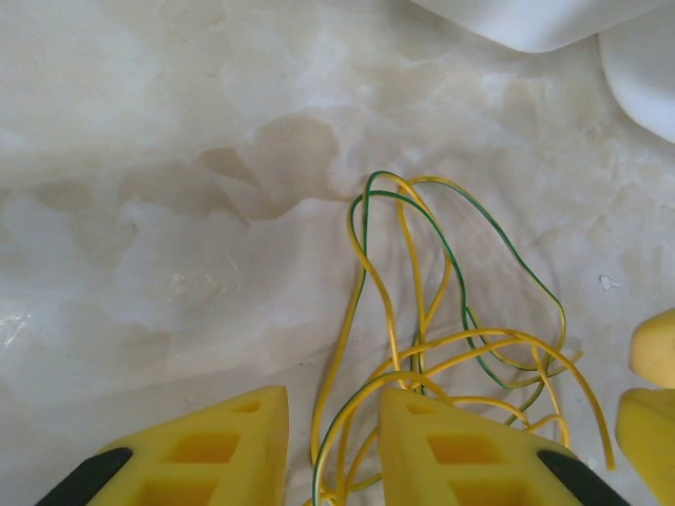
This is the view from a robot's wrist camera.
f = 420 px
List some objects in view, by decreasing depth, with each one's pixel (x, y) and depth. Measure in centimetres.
- white plastic object: [638, 54]; 17.1 cm
- yellow green wire: [469, 320]; 14.4 cm
- yellow plastic object: [652, 354]; 11.1 cm
- yellow plastic object: [645, 425]; 8.3 cm

